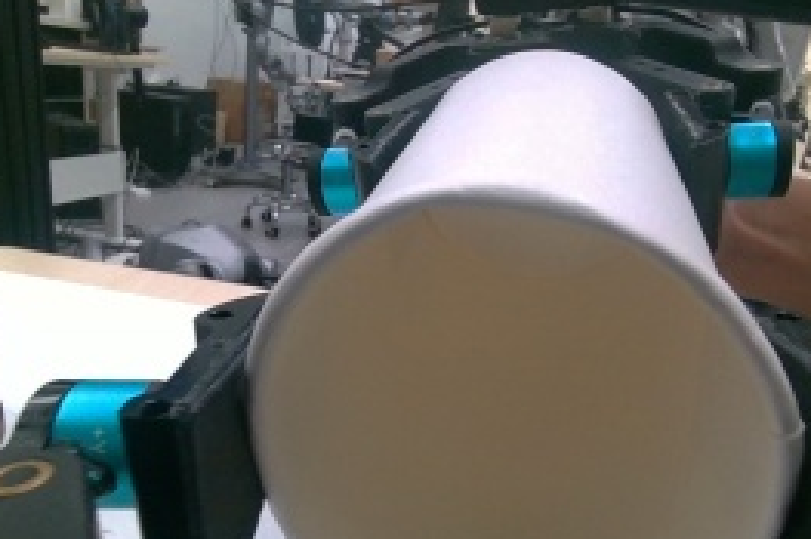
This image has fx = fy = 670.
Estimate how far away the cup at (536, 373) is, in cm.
8.4
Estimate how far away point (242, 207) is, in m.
3.426
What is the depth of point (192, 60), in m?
3.745
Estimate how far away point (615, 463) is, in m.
0.083
